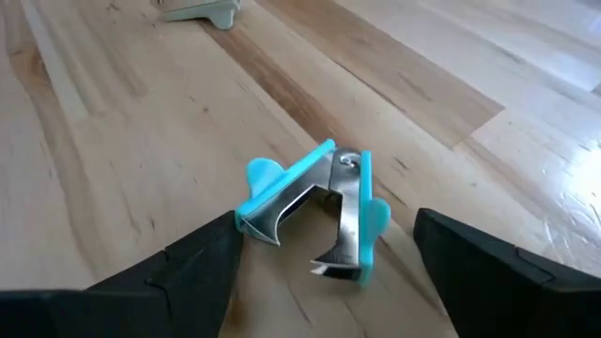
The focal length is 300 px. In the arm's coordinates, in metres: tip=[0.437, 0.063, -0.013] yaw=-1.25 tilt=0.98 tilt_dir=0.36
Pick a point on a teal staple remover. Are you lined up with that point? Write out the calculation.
Teal staple remover: pixel (347, 208)
Where the gripper would land if lowered straight down: (336, 220)
Error right in the image ≈ 0.003 m
Error up in the image ≈ -0.003 m
Image right, in the arm's axes = (cos(yaw), sin(yaw)) = (cos(-1.25), sin(-1.25)) = (0.315, -0.949)
Image up, in the arm's axes = (-sin(yaw), cos(yaw)) = (0.949, 0.315)
Move = error right × image right + error up × image up = 0.003 × (0.315, -0.949) + (-0.003) × (0.949, 0.315) = (-0.002, -0.004) m
Target = tip + move = (0.437, 0.063) + (-0.002, -0.004) = (0.435, 0.059) m
Distance to move = √((-0.002)² + (-0.004)²) = 0.004 m
Lined up (within 0.02 m)? 0.004 < 0.02, so yes
